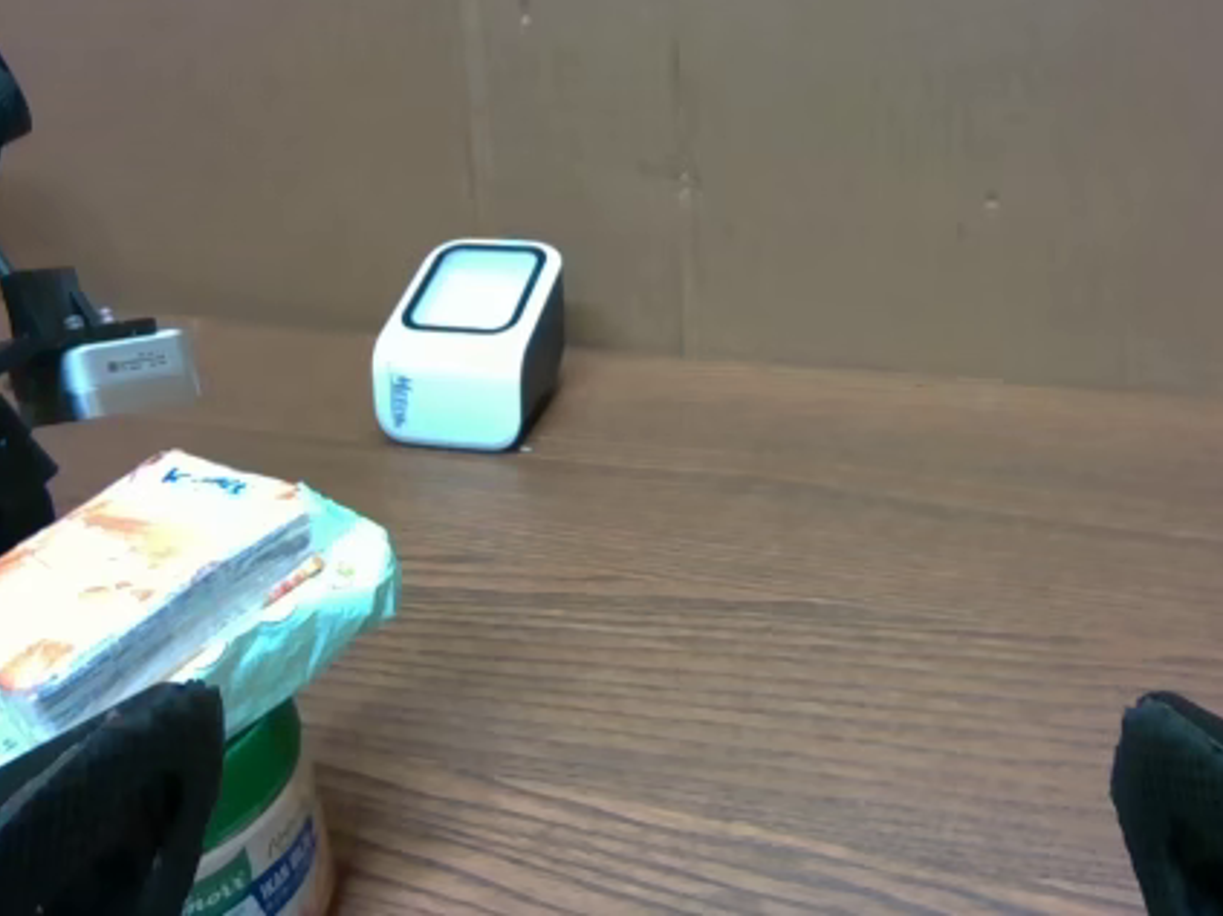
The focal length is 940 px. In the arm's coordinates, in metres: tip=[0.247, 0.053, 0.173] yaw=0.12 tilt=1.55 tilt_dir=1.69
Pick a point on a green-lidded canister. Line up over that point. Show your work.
Green-lidded canister: pixel (264, 868)
Where the gripper would land: below the image
Error right in the image: about -0.096 m
Error up in the image: about 0.074 m
Image right, in the arm's axes = (cos(yaw), sin(yaw)) = (cos(0.12), sin(0.12)) = (0.993, 0.120)
Image up, in the arm's axes = (-sin(yaw), cos(yaw)) = (-0.120, 0.993)
Move = error right * image right + error up * image up = -0.096 * (0.993, 0.120) + 0.074 * (-0.120, 0.993) = (-0.104, 0.062) m
Target = tip + move = (0.247, 0.053) + (-0.104, 0.062) = (0.143, 0.115) m
Length of the move = sqrt((-0.104)^2 + 0.062^2) = 0.121 m
Lined up already (within 0.02 m)? 0.121 >= 0.02, so no
